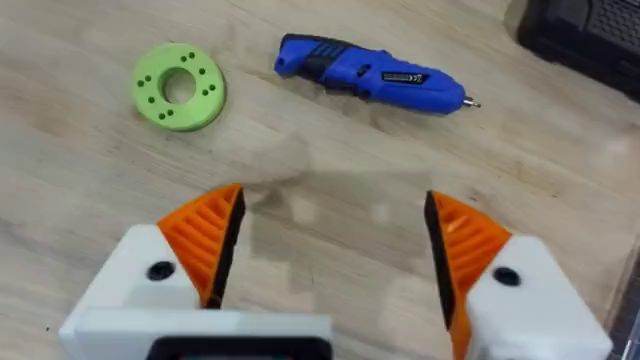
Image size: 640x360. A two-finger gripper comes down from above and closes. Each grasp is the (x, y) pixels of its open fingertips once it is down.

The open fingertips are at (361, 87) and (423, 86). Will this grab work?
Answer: No

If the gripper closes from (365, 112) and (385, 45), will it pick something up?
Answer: Yes

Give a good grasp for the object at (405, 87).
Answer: [[362, 109], [377, 44]]

